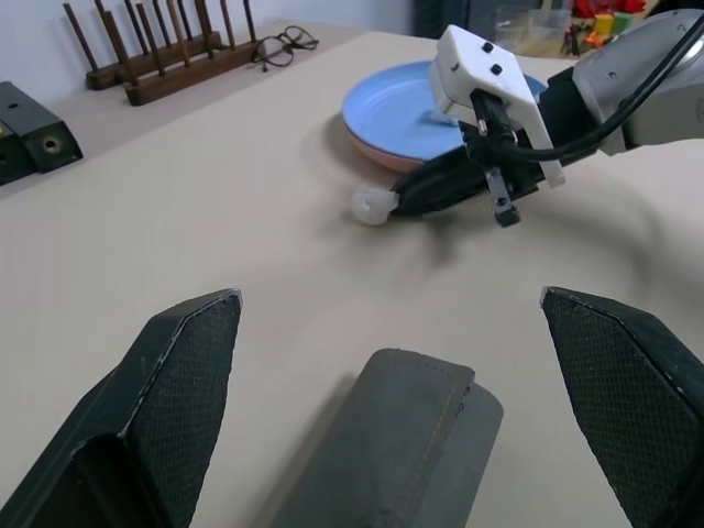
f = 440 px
[request] Estimate the real-world distance between the pink plate at pixel (x=363, y=147) and the spot at pixel (x=310, y=366).
[reply] 0.206 metres.
[request] I want the depth gap: how far behind the spot at pixel (x=310, y=366) is the pink plate at pixel (x=363, y=147)?
[reply] 0.135 metres.
[request] distance camera the spot at pixel (x=464, y=399)
[reply] 0.177 metres.
[request] what is distance between the spot at pixel (x=383, y=146) and the spot at pixel (x=622, y=422)
[reply] 0.332 metres.
